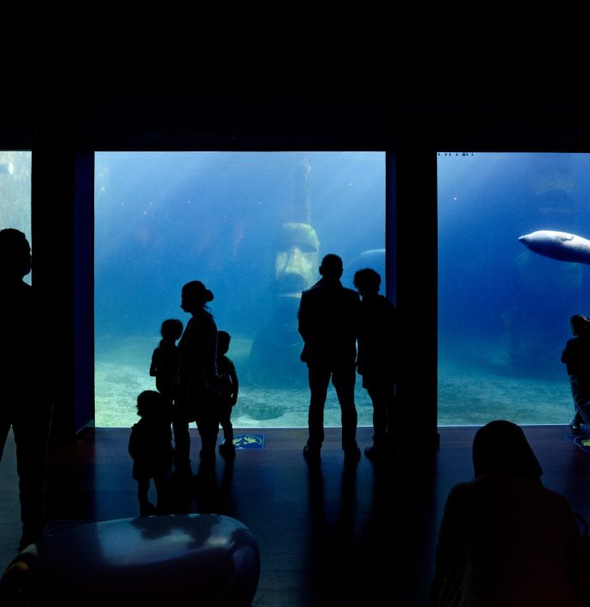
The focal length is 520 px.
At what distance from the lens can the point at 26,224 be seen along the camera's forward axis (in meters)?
42.5

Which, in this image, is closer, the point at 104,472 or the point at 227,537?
the point at 227,537

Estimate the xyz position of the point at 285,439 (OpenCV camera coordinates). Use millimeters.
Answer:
(-97, 1343, 5164)

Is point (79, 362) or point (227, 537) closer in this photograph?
point (227, 537)

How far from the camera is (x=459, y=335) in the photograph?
75.6 metres

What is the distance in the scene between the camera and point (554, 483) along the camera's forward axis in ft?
12.9

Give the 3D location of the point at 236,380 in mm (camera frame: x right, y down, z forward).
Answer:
(-527, 689, 4688)

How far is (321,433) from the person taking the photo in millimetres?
4555

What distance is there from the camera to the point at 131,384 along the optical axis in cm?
2955

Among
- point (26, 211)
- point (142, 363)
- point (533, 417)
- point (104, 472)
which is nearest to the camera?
point (104, 472)

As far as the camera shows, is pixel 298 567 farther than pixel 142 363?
No

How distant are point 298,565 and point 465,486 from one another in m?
1.57

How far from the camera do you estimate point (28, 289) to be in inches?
107

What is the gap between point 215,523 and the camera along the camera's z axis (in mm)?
2312

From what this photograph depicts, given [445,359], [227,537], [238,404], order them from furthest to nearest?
1. [445,359]
2. [238,404]
3. [227,537]

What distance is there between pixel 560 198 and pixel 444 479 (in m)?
58.6

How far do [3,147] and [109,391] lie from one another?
907 inches

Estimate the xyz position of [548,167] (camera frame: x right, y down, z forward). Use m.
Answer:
(36.13, -19.44, 74.25)

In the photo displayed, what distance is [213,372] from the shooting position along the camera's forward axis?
3771 millimetres

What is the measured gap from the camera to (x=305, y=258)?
24281mm

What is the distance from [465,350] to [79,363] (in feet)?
174

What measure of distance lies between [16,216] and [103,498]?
96.4 ft

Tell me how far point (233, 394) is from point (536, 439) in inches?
119
